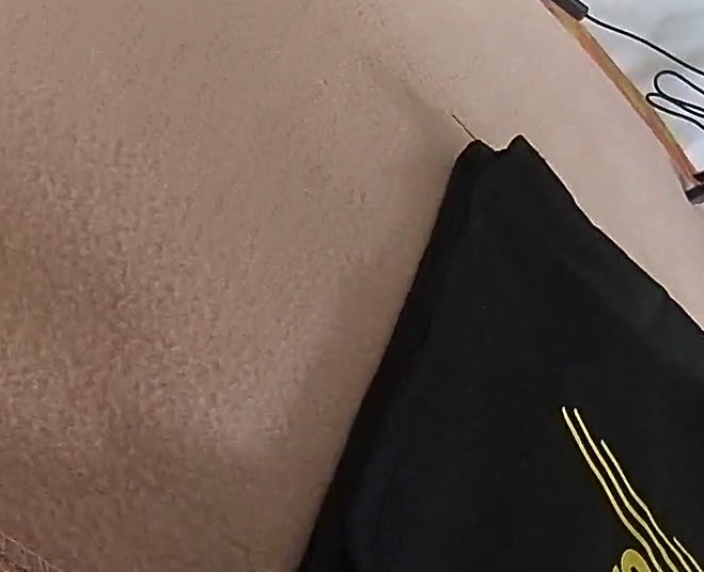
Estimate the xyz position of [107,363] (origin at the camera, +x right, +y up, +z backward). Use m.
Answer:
(-0.048, -0.013, -0.123)

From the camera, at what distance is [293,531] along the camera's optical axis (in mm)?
129

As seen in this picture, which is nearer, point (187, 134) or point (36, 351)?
point (36, 351)

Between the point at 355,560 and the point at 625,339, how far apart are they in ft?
0.538

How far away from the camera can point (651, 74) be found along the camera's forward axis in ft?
1.819

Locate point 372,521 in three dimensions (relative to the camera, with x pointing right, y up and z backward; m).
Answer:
(0.004, -0.050, -0.134)

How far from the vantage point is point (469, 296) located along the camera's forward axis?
0.197 meters

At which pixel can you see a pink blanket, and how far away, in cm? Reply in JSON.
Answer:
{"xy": [0, 142], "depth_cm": 13.0}

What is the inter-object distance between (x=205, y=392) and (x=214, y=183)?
0.057 m

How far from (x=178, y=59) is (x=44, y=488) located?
0.415 ft

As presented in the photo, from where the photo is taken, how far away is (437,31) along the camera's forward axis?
304 millimetres

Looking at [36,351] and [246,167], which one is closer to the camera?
[36,351]

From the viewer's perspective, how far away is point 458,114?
0.272 metres

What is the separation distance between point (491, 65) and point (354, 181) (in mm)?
167

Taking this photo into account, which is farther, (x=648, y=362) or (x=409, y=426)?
(x=648, y=362)

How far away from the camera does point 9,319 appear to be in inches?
4.47

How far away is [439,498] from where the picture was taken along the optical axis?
149 mm

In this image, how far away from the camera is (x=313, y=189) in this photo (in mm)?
187
